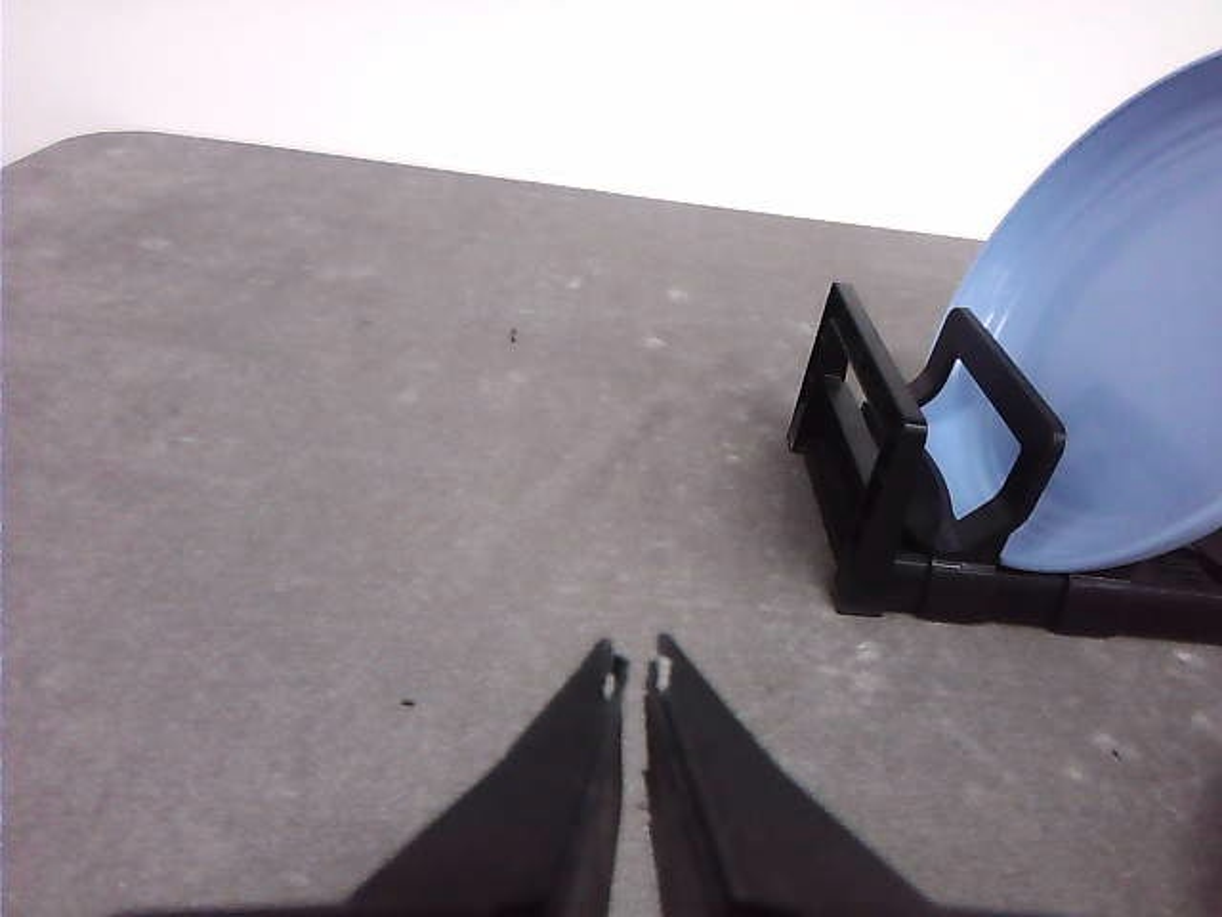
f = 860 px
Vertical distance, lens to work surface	206 mm
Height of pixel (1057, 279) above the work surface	89 mm
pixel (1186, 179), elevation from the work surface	142 mm
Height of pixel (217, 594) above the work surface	0 mm
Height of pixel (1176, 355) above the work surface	93 mm
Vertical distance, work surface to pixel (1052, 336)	70 mm
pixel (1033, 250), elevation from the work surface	95 mm
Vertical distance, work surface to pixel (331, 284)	0 mm
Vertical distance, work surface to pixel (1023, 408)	74 mm
